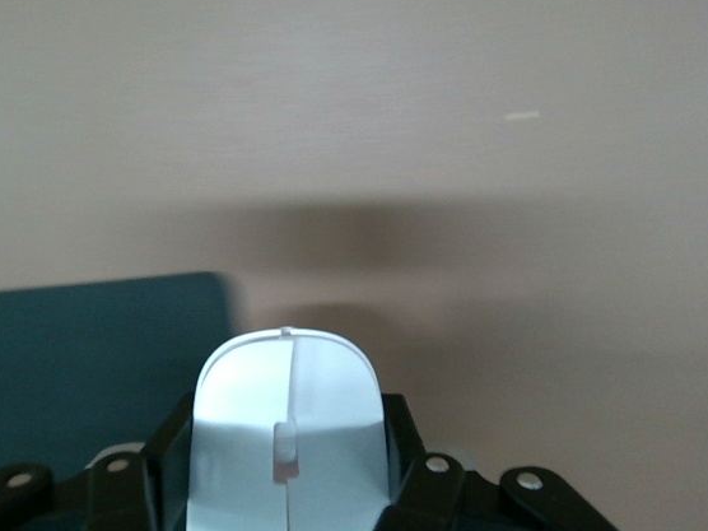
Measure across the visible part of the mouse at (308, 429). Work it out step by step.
Real size ≈ 5.3 cm
Edge pixels: (192, 429), (383, 429)
Size in pixels = 383 − 192 = 191 px
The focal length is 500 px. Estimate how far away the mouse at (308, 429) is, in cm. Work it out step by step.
Distance = focal length × real size / size in pixels = 500 × 5.3 / 191 = 13.9 cm
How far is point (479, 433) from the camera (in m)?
0.215
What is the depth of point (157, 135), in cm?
20.1
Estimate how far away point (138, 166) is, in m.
0.203
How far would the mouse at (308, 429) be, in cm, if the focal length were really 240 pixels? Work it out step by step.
Distance = focal length × real size / size in pixels = 240 × 5.3 / 191 = 6.7 cm
